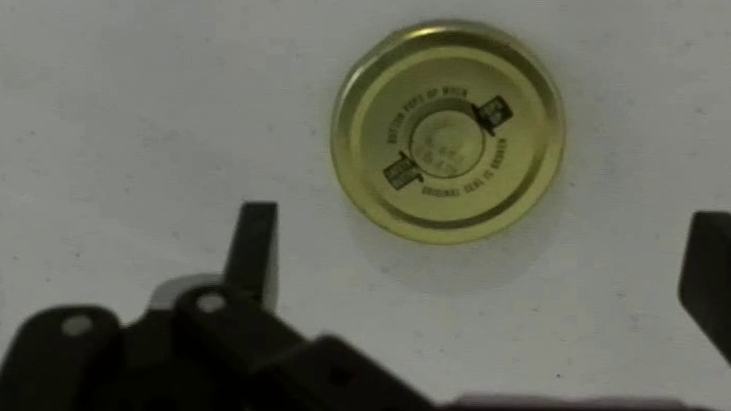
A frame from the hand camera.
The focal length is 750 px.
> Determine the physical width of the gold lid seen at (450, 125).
6.4 cm, roughly.
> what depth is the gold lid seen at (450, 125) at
20.5 cm from the camera.
